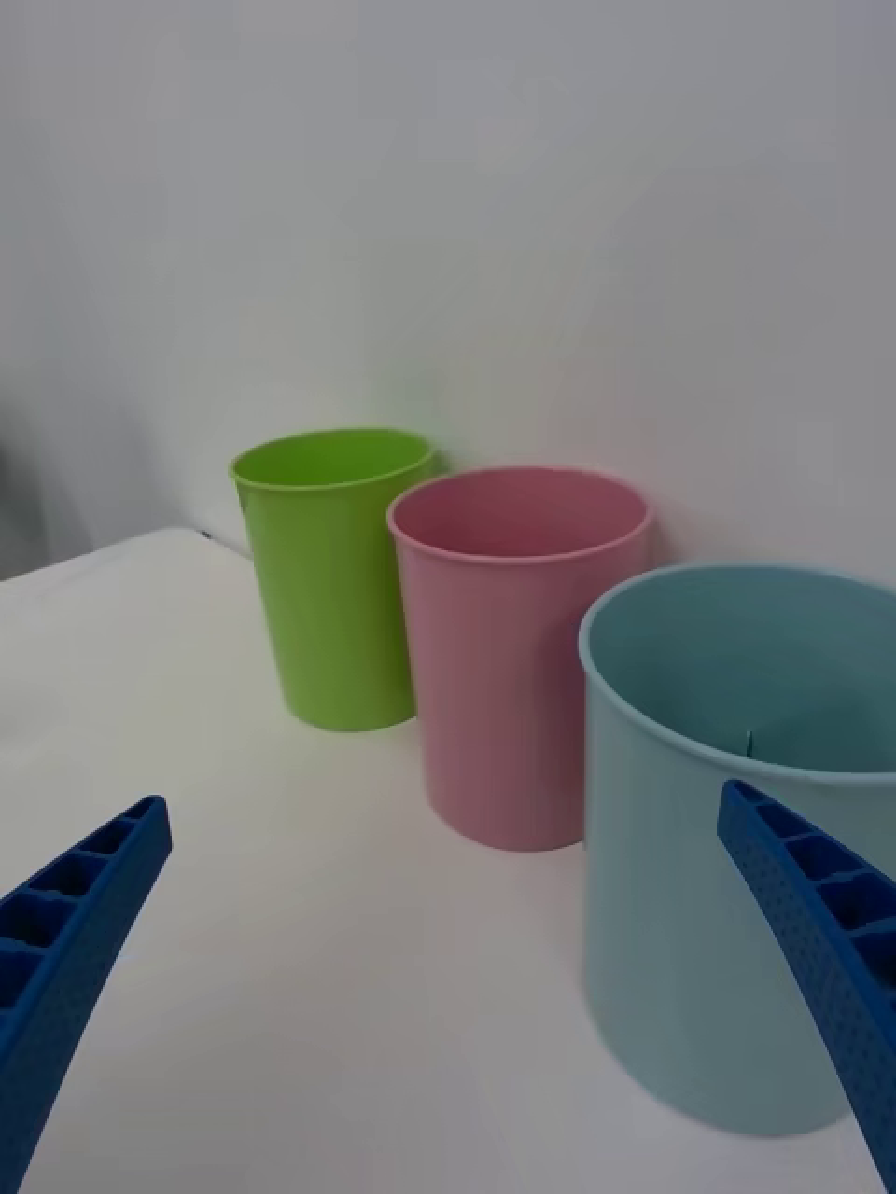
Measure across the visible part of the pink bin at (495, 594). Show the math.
True span ~ 26.3 cm
Opposite edges: (512, 467), (568, 842)
Span in the image = sqrt((568 - 512)**2 + (842 - 467)**2) = 379 px
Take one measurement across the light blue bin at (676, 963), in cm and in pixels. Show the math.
True span ~ 26.3 cm
Opposite edges: (737, 566), (737, 1129)
Span in the image = 1129 - 566 = 563 px
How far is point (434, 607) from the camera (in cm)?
43.2
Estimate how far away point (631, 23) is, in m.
0.382
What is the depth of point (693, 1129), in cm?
34.0
